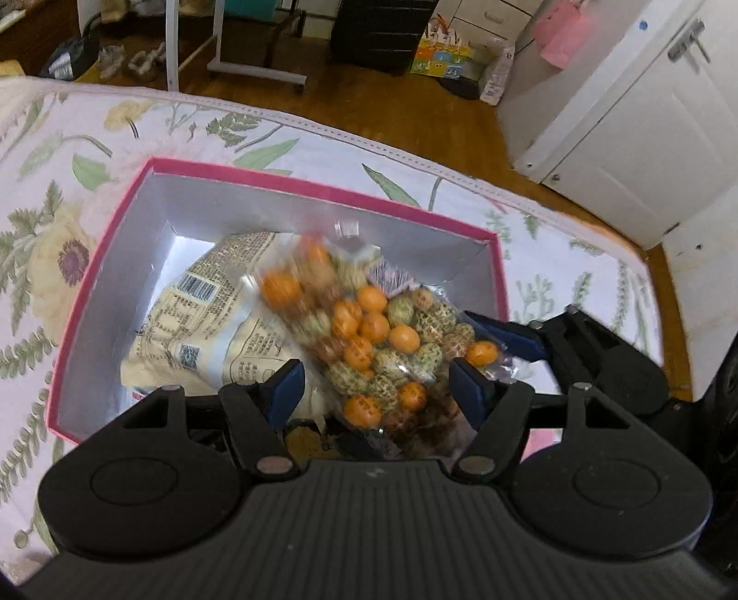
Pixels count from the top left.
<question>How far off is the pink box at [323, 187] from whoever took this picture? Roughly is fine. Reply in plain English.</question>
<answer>Along the camera's viewing axis, the pink box at [323, 187] is 24cm out.</answer>
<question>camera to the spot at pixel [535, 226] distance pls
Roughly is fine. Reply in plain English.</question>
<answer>The camera's distance to the spot at pixel [535, 226] comes out to 45cm.</answer>
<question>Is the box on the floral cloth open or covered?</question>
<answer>Open at the top</answer>
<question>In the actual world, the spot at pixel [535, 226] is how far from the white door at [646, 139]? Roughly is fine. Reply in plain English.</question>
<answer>The straight-line distance between the spot at pixel [535, 226] and the white door at [646, 139] is 107cm.</answer>
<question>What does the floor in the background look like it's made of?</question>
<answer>Brown wood</answer>
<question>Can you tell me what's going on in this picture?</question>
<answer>Black grippers are at a pink-rimmed box holding a cream printed packet and a clear bag of round orange, green and brown pieces, on a floral cloth in a room.</answer>
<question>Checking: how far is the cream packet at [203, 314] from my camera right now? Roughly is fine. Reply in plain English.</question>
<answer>The cream packet at [203, 314] appears at a camera distance of 20cm.</answer>
